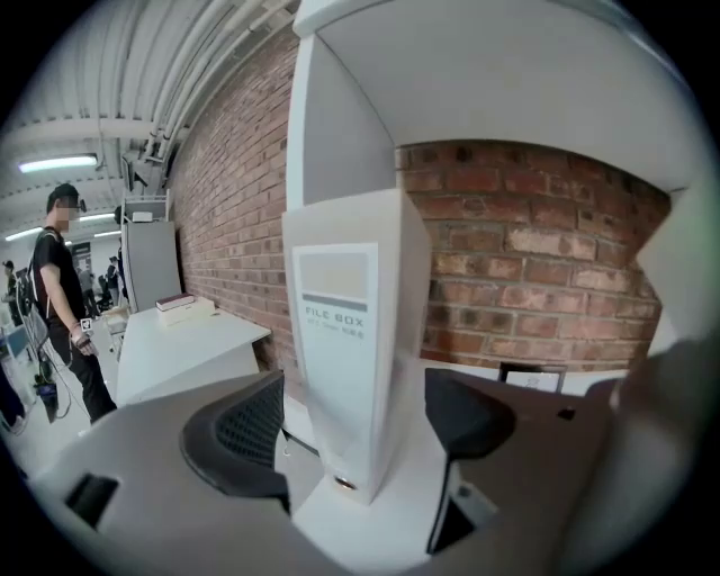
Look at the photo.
Query: Estimate how far from the lens the box at (x=349, y=336) is. Use inches.
Result: about 2.7 in
Query: the spot at (x=344, y=161) or the spot at (x=224, y=286) nearer to camera
Result: the spot at (x=344, y=161)
Query: The box at (x=349, y=336) and the spot at (x=344, y=161): distance, in inches?
Result: about 5.5 in
Query: Judge whether the spot at (x=258, y=149) lies more than 14 in away from the camera.
Result: yes
Query: Which is the more faraway one, the spot at (x=239, y=171) or the spot at (x=431, y=372)?
Result: the spot at (x=239, y=171)
Query: For the spot at (x=290, y=383) and the spot at (x=501, y=305), which is farther from the camera?
Result: the spot at (x=290, y=383)
